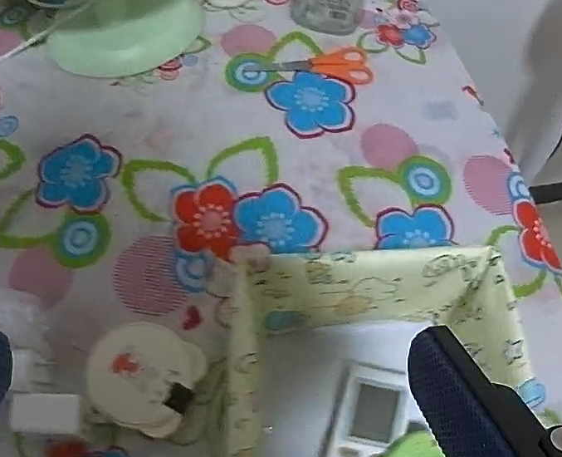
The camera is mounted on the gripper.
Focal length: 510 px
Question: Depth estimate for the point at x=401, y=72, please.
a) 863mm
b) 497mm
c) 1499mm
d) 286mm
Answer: b

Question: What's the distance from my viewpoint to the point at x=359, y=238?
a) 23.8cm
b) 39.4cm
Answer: b

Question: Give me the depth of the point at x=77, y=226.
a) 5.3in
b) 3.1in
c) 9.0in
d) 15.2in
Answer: d

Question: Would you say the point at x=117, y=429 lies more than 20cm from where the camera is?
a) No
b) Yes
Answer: b

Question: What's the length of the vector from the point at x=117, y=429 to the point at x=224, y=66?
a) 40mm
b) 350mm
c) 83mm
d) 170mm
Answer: b

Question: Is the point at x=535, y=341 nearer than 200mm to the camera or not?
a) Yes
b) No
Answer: b

